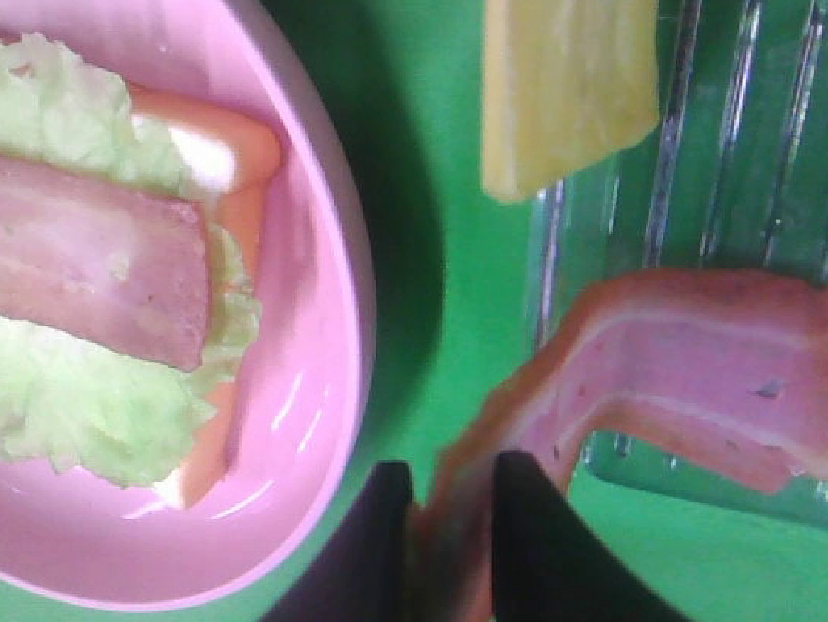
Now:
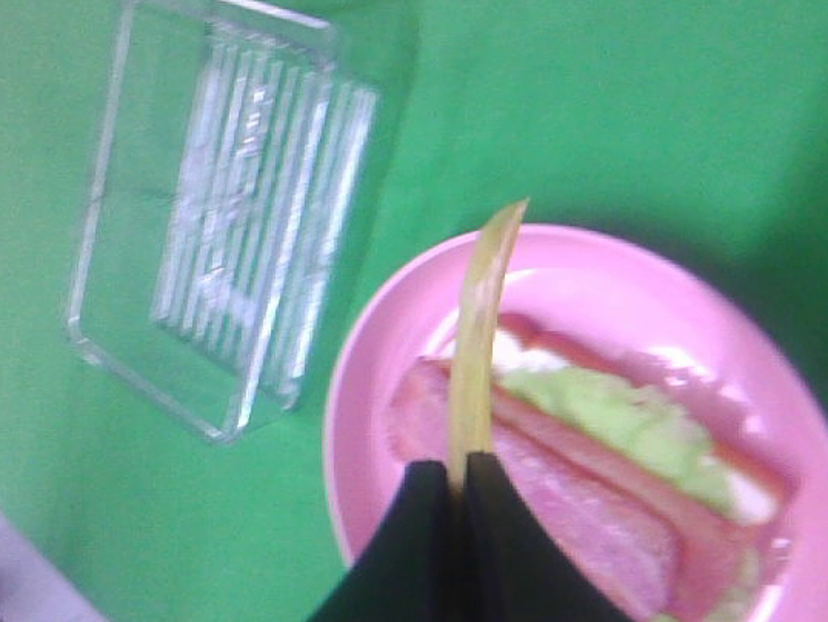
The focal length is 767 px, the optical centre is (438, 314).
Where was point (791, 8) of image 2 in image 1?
out of view
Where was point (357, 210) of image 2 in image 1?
out of view
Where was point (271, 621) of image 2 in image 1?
out of view
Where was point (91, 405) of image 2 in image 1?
out of view
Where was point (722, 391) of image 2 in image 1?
[157, 15]
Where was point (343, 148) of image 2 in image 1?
out of view
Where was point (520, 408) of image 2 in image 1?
out of view
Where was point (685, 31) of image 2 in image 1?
out of view
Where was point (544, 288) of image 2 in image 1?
out of view
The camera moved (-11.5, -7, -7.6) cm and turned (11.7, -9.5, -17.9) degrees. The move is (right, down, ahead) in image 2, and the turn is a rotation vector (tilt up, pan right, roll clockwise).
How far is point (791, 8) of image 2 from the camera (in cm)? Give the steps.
Same point in image 1: out of view, so can't triangulate
Estimated depth: about 26.0 cm
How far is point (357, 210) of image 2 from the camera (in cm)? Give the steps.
Same point in image 1: out of view, so can't triangulate
Estimated depth: about 36.3 cm
